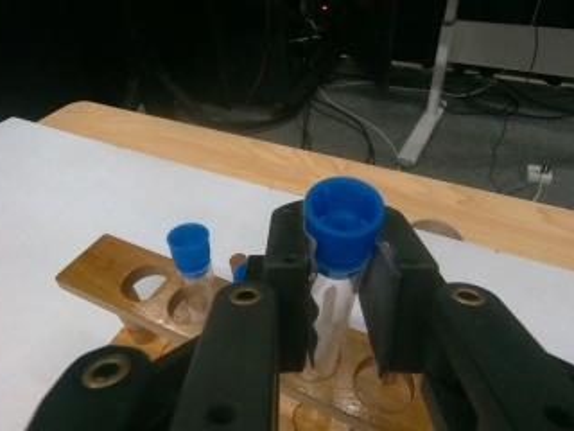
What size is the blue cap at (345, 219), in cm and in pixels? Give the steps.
Physical size ≈ 1.9 cm
Edges: (345, 178), (345, 273)
Size in the image = 273 − 178 = 95 px
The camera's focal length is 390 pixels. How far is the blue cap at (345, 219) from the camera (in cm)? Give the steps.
Depth = focal length × physical size ÷ size in the image = 390 × 1.9 ÷ 95 = 7.8 cm
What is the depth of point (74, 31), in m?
1.248
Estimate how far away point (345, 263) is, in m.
0.075
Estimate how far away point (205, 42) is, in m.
1.435
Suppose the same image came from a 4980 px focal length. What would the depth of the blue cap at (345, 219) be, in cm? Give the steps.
Depth = focal length × physical size ÷ size in the image = 4980 × 1.9 ÷ 95 = 99.6 cm
